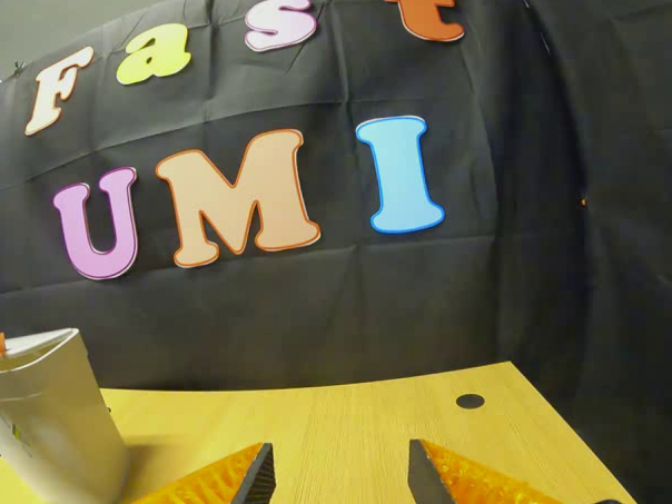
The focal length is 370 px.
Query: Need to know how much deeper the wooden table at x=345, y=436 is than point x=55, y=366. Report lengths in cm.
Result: Around 21.0 cm deeper.
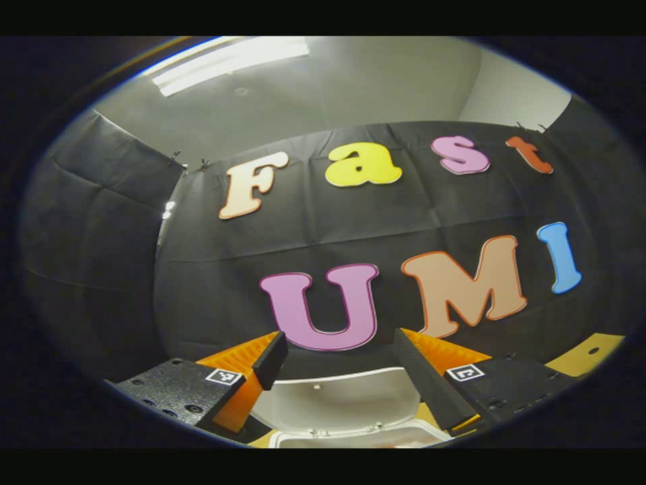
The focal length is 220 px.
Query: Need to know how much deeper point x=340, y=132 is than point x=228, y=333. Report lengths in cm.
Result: Around 17.3 cm deeper.
